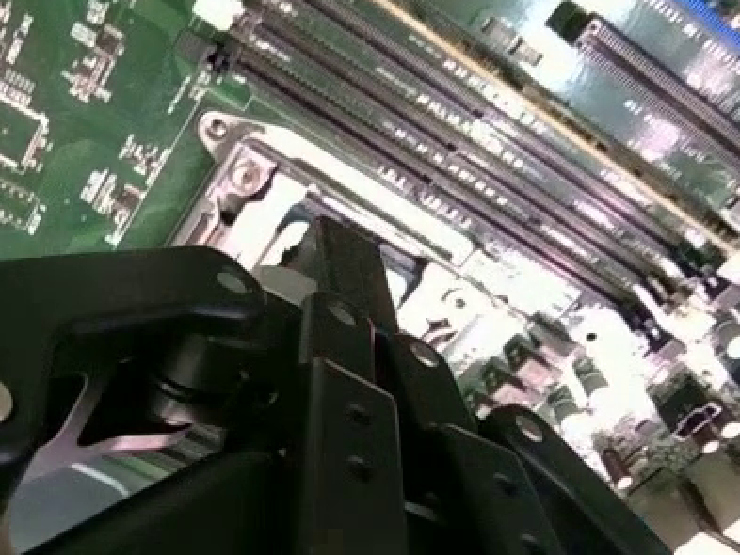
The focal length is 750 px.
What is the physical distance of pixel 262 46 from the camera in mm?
177

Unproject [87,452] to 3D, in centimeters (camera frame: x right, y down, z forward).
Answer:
(-3.9, 2.4, 9.9)

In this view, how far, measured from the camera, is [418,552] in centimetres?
8.9

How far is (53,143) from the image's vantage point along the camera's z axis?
0.19 metres

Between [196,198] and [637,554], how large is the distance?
0.445ft

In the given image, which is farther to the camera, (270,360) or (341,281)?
(341,281)

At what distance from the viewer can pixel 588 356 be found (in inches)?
9.30

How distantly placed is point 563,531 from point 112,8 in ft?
0.49

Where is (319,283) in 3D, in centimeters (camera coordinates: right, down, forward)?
(-1.0, 0.1, 14.0)

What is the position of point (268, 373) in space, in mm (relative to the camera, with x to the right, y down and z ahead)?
(-15, 15, 112)

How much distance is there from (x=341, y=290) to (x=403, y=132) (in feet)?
0.23

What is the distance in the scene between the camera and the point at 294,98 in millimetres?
183

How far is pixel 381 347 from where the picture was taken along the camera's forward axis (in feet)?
0.42

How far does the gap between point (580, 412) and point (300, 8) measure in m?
0.15

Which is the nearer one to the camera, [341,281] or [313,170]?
[341,281]

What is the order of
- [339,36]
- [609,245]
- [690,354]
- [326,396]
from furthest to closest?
[690,354] > [609,245] > [339,36] > [326,396]

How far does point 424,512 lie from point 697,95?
13.7 cm

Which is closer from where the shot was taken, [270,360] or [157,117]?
[270,360]

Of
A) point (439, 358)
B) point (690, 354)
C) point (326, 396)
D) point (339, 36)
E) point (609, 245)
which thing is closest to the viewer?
point (326, 396)

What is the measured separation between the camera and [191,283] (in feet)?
0.36

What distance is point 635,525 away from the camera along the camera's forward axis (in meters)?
0.11

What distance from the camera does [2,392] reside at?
72mm

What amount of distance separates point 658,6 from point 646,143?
34 millimetres
